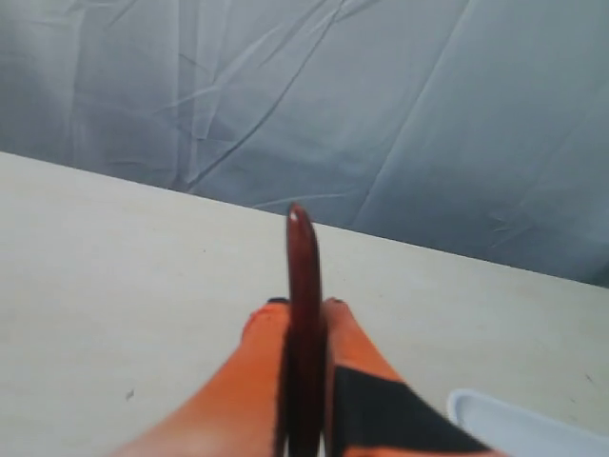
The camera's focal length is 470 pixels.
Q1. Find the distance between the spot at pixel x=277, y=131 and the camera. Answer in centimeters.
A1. 59 centimeters.

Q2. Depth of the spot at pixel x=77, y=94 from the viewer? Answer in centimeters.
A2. 53 centimeters.

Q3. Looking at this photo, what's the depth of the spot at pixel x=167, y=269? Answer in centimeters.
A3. 38 centimeters.

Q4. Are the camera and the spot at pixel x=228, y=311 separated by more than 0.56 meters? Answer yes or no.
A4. No.

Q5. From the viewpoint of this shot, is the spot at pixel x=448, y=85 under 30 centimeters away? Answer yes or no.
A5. No.

